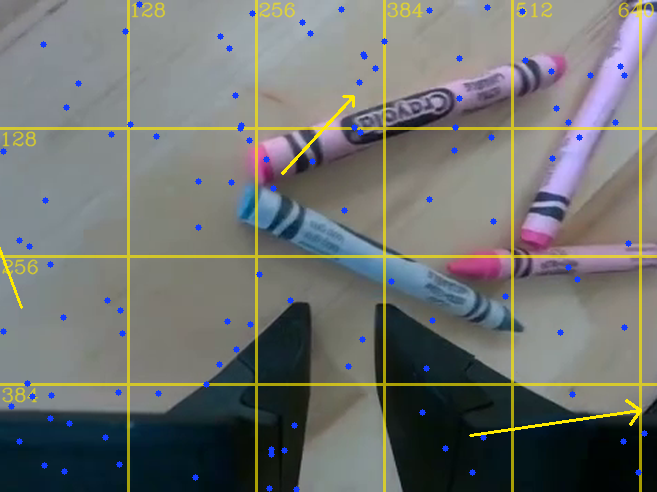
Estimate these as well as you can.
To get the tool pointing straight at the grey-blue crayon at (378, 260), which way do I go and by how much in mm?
Right 7 mm, up 17 mm.
